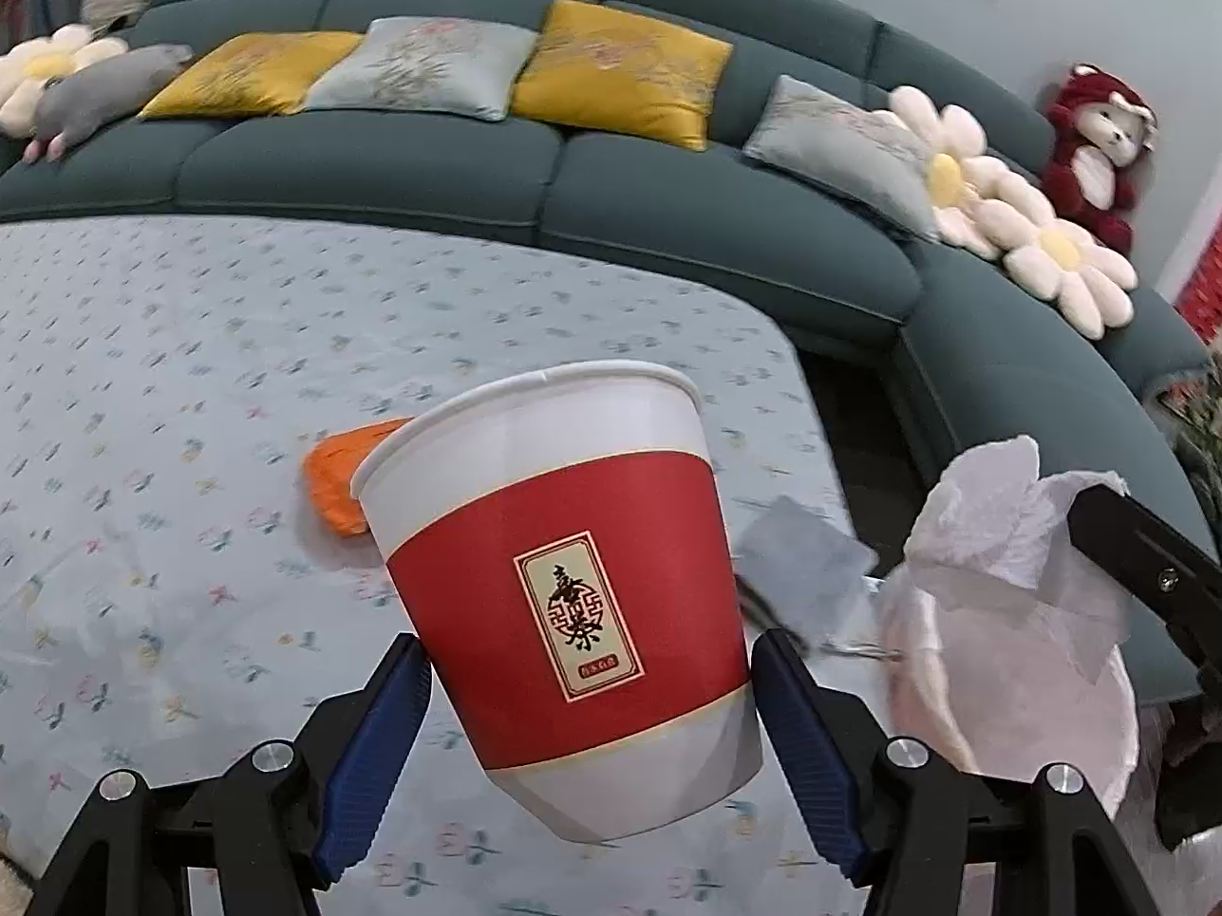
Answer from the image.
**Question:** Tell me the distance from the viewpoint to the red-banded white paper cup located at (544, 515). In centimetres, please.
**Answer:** I'd say 10.1 centimetres.

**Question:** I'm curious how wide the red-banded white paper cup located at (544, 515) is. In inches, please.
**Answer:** Something like 2.5 inches.

